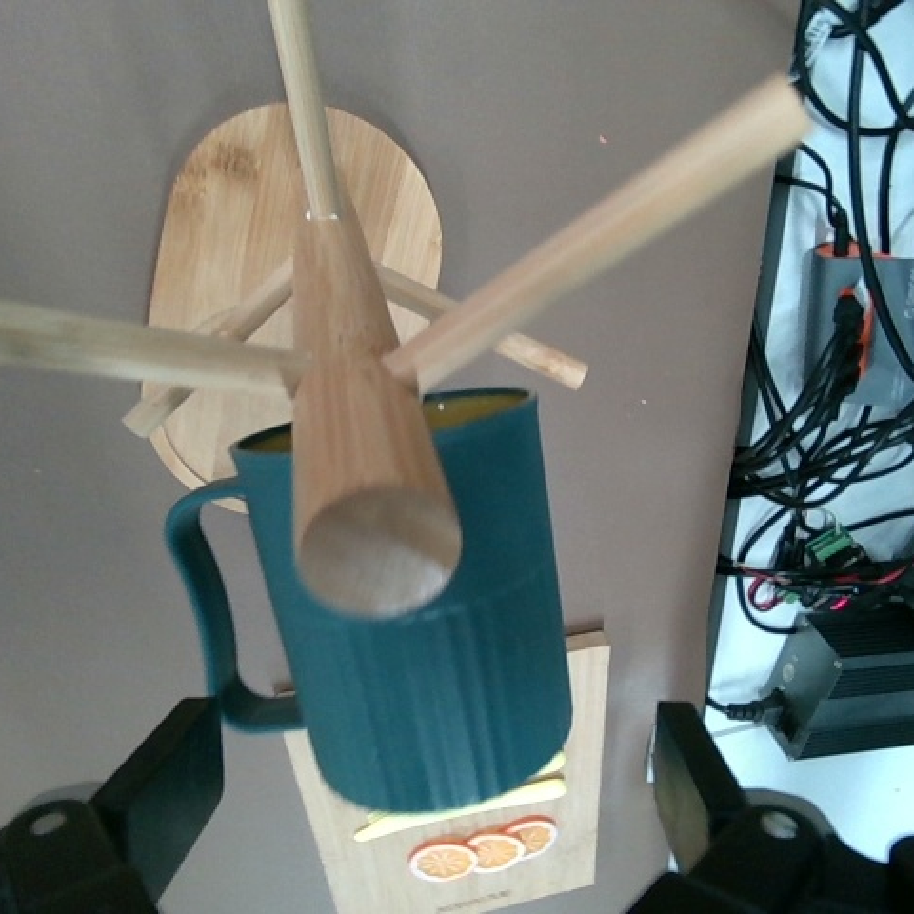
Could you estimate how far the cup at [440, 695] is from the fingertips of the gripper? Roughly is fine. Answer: 1 cm
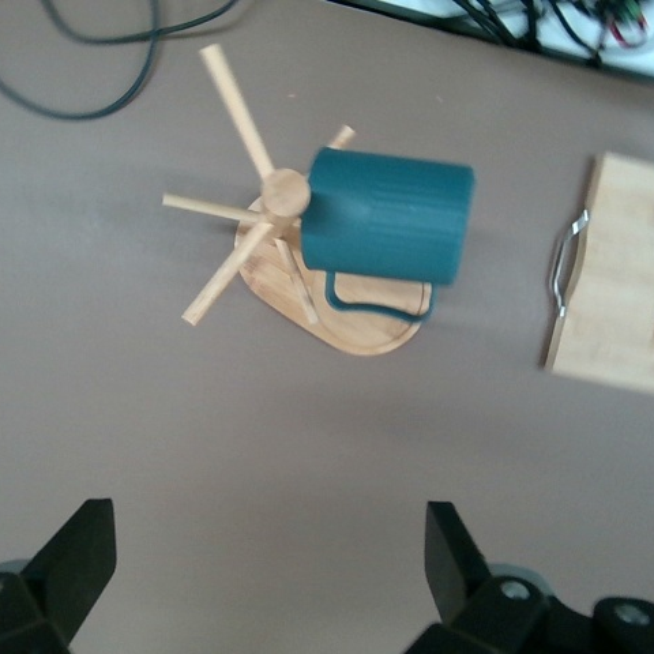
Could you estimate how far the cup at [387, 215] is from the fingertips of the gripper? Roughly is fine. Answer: 20 cm
